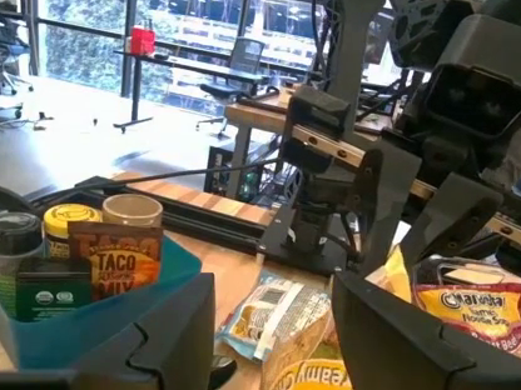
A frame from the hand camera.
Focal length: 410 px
<question>How far forward is the teal tray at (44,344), measured from the fingertips along where the gripper points? (in m)</question>
<answer>0.167 metres</answer>
<question>For alignment with the teal tray, would you move the gripper left or right?</question>
<answer>left</answer>
<question>What vertical correction in the tool frame aligns the tool tip with the teal tray? (in m)</question>
<answer>0.143 metres down</answer>
